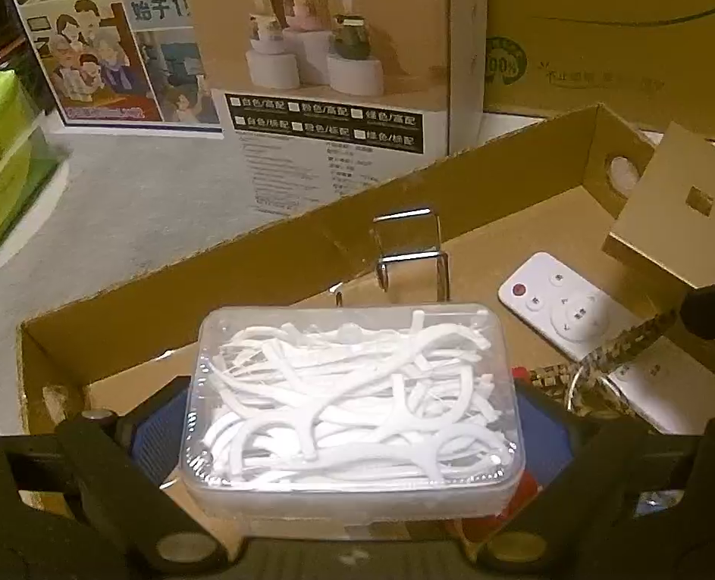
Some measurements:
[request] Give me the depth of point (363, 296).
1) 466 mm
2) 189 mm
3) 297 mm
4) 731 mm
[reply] 3
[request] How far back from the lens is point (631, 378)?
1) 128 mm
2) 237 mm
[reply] 2
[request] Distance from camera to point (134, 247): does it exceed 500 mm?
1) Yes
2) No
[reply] 2
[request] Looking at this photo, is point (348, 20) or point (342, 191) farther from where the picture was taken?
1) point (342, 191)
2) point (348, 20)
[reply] 1
